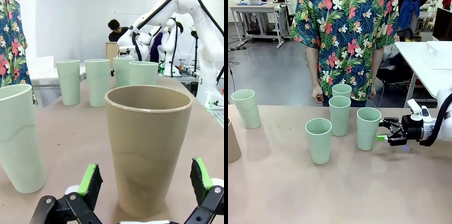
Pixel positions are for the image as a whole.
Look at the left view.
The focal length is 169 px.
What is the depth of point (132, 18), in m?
3.409
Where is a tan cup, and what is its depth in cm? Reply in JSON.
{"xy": [147, 144], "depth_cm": 14.2}
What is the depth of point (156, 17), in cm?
80.4
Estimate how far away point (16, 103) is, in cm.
17.2
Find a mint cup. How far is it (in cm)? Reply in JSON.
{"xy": [10, 139], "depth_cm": 17.7}
